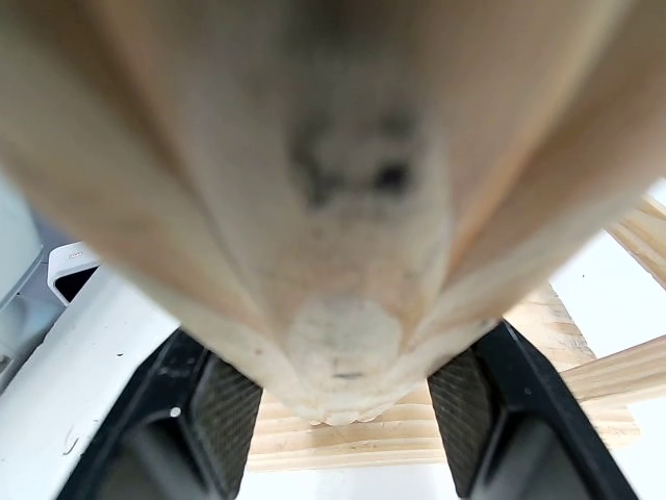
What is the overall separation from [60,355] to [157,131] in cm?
26.2

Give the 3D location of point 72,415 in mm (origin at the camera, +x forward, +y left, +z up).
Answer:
(193, 164, -95)

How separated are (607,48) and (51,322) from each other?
0.327 m

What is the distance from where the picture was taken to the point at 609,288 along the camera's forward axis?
0.905ft

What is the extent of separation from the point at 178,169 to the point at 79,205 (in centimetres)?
1.5

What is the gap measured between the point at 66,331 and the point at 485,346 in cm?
28.8

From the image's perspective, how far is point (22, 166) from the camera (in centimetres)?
3.9

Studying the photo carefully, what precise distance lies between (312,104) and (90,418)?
0.245m

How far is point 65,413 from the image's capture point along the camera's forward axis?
0.194 metres

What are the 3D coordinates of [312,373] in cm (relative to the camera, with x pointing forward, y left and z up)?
(6.4, 0.5, -2.3)

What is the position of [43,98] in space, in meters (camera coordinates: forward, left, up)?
(0.035, 0.034, 0.019)

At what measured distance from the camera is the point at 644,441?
0.185 m

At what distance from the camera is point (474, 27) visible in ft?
0.107

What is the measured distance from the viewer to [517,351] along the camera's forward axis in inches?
2.43

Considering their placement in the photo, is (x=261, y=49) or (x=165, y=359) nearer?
(x=261, y=49)

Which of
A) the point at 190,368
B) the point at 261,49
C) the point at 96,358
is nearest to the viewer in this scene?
the point at 261,49

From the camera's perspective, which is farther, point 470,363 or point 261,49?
point 470,363

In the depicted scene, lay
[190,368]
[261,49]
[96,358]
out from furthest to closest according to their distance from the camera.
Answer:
[96,358], [190,368], [261,49]

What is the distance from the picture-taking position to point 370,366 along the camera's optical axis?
6.3 cm

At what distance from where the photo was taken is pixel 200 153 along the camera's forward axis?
4.0 centimetres

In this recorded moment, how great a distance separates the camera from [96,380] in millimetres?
209

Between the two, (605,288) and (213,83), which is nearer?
(213,83)

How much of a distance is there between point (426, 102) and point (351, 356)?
0.044 metres
